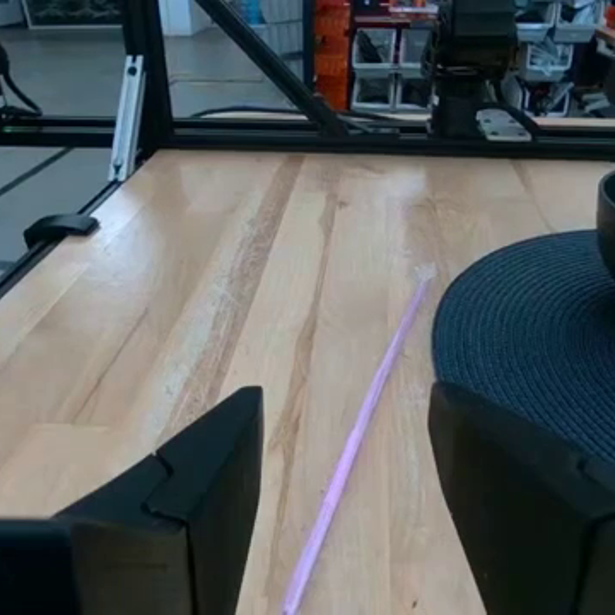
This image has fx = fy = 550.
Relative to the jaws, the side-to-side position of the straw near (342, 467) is 0.6 inches to the right.
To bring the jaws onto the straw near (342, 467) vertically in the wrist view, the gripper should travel 4.4 inches down.
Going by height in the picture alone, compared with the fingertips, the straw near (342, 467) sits lower.
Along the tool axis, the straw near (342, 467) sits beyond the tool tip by 5.1 inches.
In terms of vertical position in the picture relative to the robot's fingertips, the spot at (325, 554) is further down.
